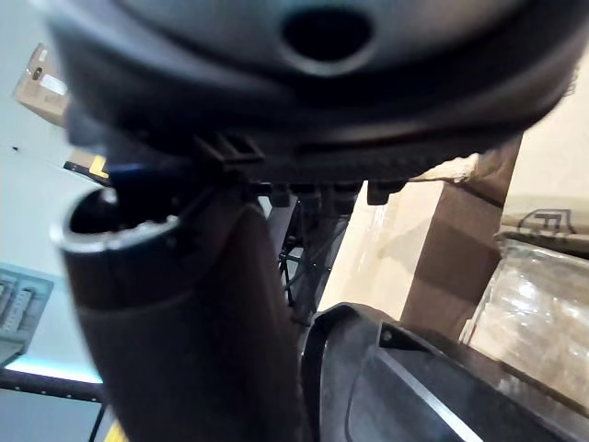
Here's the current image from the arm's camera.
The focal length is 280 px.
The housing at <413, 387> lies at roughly 120 millimetres from the camera.
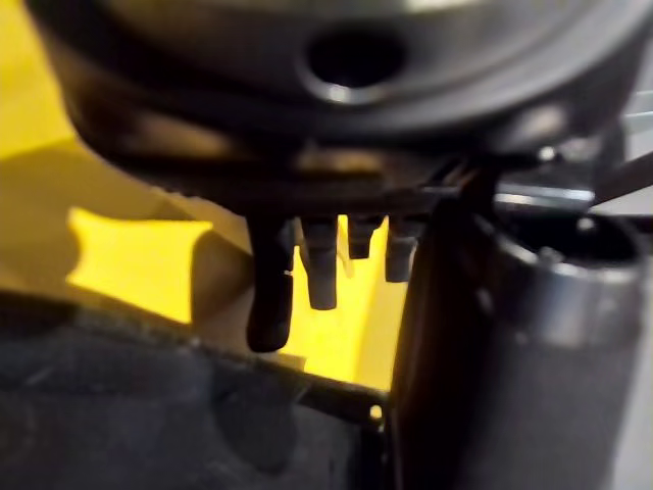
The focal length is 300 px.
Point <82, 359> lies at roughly 75 millimetres from the camera.
